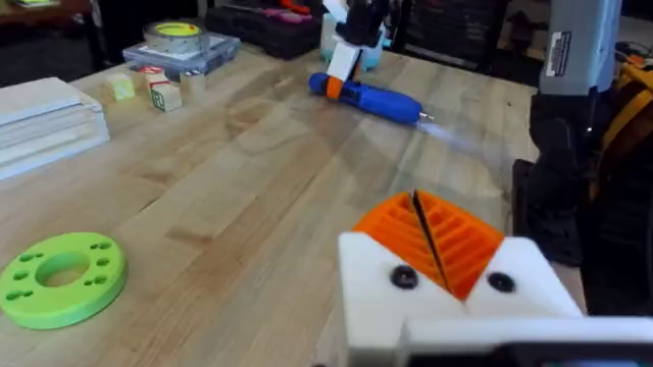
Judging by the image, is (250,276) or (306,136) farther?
(306,136)

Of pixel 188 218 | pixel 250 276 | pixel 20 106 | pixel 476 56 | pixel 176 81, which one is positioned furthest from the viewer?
pixel 476 56

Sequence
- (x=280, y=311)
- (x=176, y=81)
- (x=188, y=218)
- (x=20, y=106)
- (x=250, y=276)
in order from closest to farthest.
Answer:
(x=280, y=311) < (x=250, y=276) < (x=188, y=218) < (x=20, y=106) < (x=176, y=81)

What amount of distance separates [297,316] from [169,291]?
4.42 inches

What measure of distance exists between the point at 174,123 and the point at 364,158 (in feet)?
0.92

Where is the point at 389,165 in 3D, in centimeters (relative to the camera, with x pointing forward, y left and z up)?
(52.0, -9.2, 3.0)

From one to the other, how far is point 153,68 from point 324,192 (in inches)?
14.74

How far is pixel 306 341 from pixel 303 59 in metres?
0.66

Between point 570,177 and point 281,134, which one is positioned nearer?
point 570,177

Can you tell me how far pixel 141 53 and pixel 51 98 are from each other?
0.24 meters

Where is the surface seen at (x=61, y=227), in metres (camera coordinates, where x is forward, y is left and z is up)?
(0.362, 0.255, -0.040)

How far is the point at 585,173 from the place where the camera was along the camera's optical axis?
422 mm

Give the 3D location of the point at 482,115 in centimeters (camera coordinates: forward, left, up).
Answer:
(69.1, -29.4, 13.3)

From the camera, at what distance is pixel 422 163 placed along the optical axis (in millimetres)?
535

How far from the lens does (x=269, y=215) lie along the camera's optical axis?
1.345 feet

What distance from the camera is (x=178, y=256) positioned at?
0.35m

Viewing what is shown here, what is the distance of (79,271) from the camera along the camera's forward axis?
0.32m

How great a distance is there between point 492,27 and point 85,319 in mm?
1842

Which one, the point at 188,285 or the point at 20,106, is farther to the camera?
the point at 20,106

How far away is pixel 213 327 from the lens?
29.9 cm

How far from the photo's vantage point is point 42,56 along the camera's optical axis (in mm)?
2717

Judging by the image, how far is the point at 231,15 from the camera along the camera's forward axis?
0.82 meters

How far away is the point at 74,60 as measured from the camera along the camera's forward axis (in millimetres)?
2720
